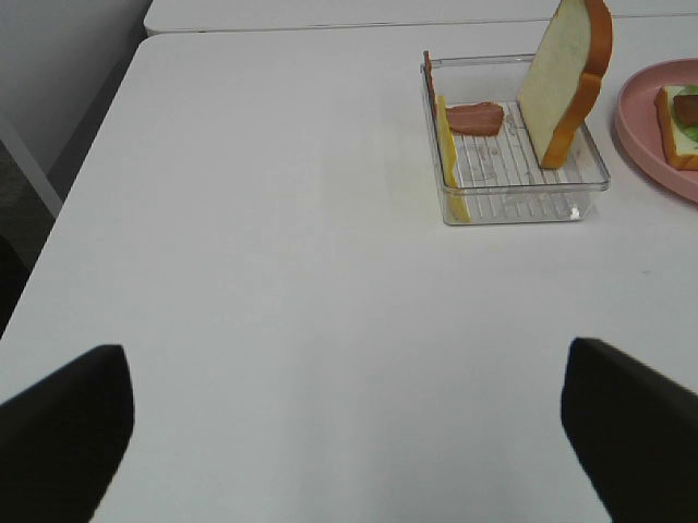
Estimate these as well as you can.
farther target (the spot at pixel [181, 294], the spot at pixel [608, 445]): The spot at pixel [181, 294]
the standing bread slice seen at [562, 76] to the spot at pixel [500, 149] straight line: 88 millimeters
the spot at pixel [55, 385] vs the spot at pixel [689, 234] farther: The spot at pixel [689, 234]
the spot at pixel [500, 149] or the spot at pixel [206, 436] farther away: The spot at pixel [500, 149]
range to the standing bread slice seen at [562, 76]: 470 millimeters
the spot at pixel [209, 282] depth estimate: 438 millimeters
